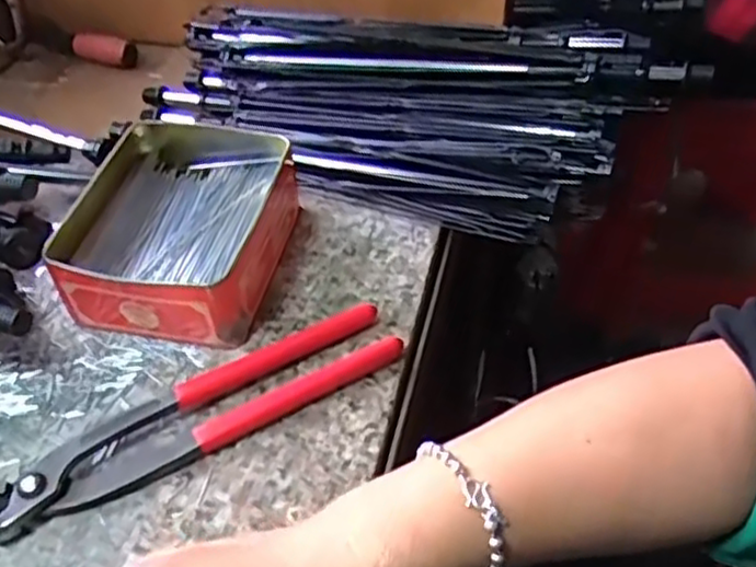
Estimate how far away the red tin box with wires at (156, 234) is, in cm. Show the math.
Endpoints: (49, 238), (290, 238)
True size ≈ 12.9 cm
Size in pixels = 290 - 49 = 241 px
Focal length ≈ 760 px
Distance from the camera = focal length × true size / size in pixels = 760 × 12.9 / 241 = 40.7 cm
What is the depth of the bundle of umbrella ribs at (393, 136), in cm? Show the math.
Endpoints: (157, 86), (669, 108)
True size ≈ 33.5 cm
Size in pixels = √((669 - 157)² + (108 - 86)²) = 512 px
Distance from the camera = focal length × true size / size in pixels = 760 × 33.5 / 512 = 49.7 cm
